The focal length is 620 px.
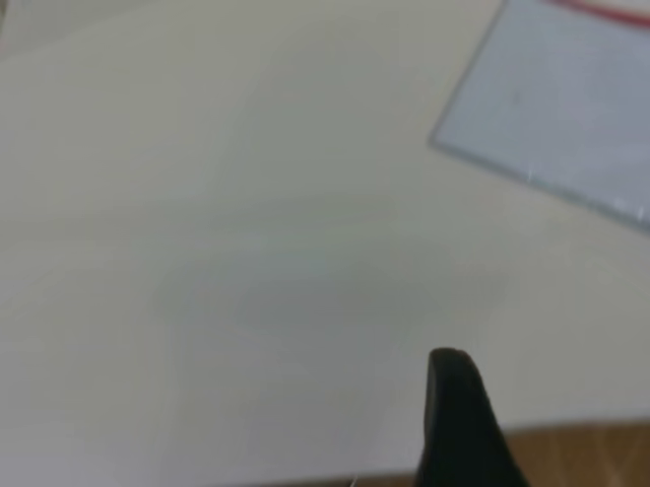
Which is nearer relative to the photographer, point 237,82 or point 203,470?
point 203,470

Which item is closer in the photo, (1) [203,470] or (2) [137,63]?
(1) [203,470]

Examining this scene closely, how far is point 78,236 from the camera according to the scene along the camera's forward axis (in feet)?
1.770

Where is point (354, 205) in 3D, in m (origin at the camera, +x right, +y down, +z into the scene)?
(0.020, -0.040, 0.549)

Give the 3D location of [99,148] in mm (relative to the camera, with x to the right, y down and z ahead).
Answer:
(-217, -96, 583)

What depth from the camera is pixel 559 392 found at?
1.544 ft

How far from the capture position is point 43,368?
0.487 metres

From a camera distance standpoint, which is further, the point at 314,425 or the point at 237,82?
the point at 237,82

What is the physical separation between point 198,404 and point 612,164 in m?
0.411

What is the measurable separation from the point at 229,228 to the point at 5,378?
0.208m

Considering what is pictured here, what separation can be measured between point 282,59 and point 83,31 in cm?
21.3

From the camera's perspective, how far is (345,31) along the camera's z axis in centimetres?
64.3

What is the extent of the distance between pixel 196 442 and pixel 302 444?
0.254 ft

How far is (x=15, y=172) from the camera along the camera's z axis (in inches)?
22.54

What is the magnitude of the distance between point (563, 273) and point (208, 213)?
1.000 ft

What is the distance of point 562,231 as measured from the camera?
0.532 metres

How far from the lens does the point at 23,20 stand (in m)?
0.664

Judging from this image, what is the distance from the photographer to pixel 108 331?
1.639ft

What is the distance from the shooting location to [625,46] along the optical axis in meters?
0.622

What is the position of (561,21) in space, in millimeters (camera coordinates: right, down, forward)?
(233, -234, 641)

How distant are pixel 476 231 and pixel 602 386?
155mm
